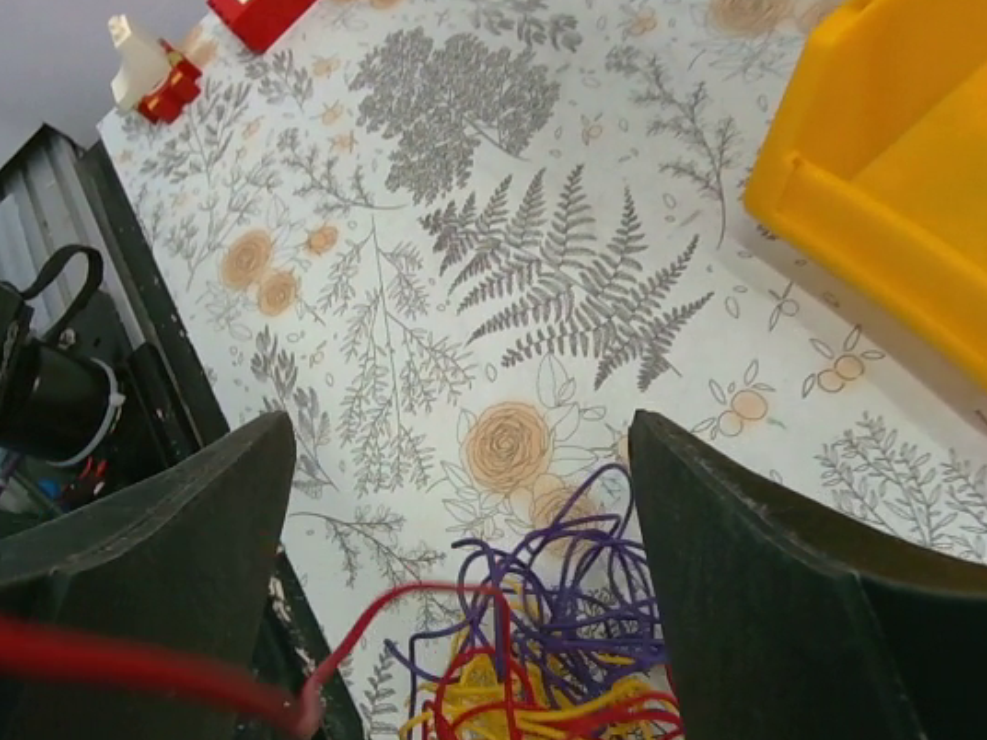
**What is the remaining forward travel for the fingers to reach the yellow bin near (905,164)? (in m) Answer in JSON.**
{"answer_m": 0.147}

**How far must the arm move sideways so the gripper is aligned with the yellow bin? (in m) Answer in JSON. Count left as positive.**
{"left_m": -0.169}

